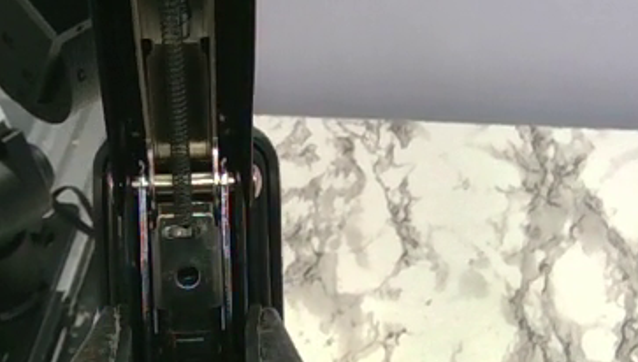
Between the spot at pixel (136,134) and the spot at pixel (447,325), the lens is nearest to the spot at pixel (136,134).
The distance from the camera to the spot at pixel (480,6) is 27.5 inches.
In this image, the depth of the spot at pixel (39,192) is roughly 18.4 inches.
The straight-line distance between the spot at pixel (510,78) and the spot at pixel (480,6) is 3.3 inches.
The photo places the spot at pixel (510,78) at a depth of 29.3 inches.
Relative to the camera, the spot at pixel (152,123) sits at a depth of 4.7 inches.
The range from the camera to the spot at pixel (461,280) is 22.6 inches.
